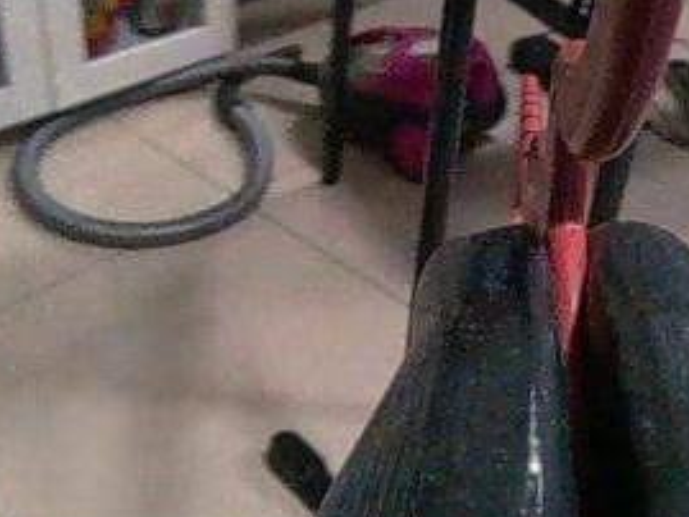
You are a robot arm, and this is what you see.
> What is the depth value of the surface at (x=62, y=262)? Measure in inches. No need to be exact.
About 52 in from the camera.
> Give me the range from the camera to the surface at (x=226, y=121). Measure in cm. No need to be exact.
160 cm from the camera.
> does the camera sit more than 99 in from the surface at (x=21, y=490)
No.
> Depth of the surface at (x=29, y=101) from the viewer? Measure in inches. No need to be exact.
58 in from the camera.
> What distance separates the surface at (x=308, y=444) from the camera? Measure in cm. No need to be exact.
109 cm, roughly.
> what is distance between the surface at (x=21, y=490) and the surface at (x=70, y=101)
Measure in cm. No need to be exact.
Close to 64 cm.
